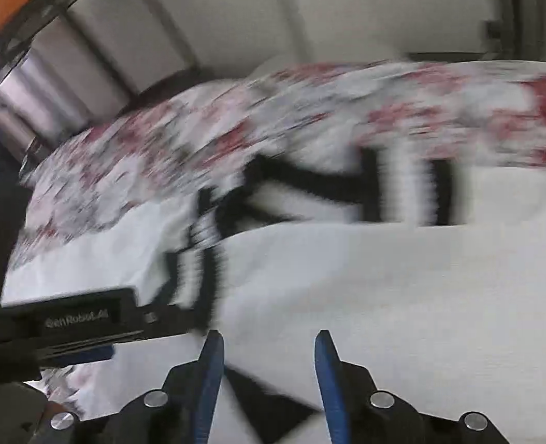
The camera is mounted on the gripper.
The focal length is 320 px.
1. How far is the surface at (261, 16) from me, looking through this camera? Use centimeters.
65.0 centimeters
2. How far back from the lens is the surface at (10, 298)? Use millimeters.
349 millimeters
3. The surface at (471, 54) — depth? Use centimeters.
53.7 centimeters
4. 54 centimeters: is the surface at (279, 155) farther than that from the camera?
no
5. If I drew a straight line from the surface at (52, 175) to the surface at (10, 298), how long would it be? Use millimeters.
220 millimeters
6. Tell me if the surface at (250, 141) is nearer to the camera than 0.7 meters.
yes
